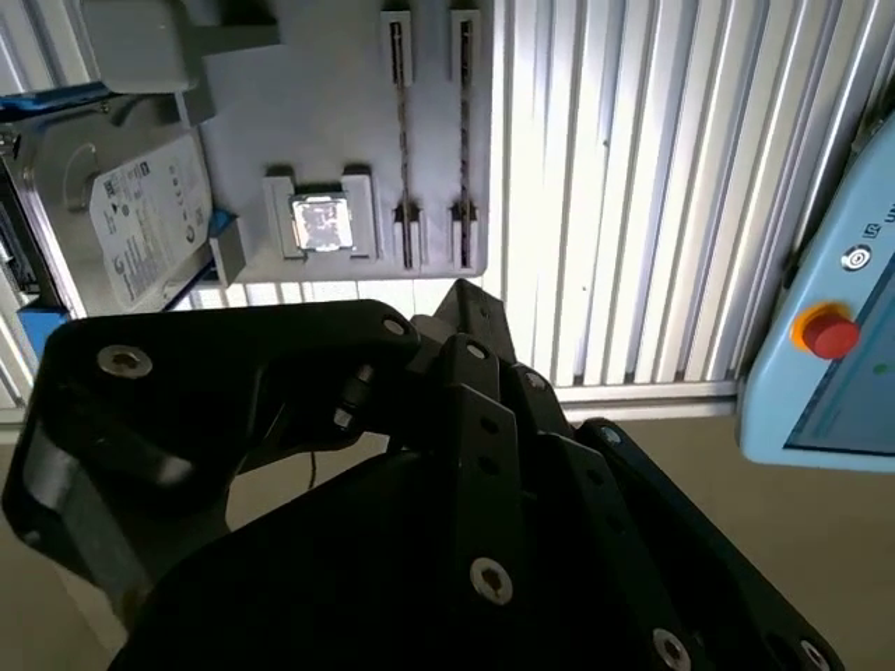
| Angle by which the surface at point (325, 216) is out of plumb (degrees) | 88 |
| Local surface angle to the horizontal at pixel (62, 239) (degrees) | 82 |
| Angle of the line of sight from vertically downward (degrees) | 31 |
